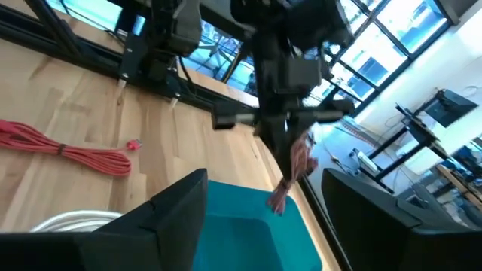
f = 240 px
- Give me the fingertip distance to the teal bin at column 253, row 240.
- Around 0.313 meters, I'd say.
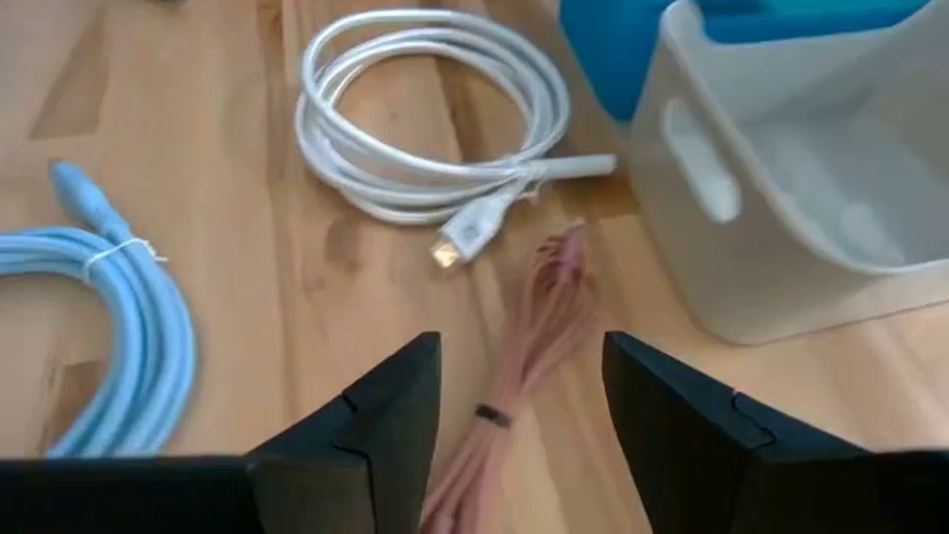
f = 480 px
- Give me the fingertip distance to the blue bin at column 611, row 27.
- Around 0.213 meters, I'd say.
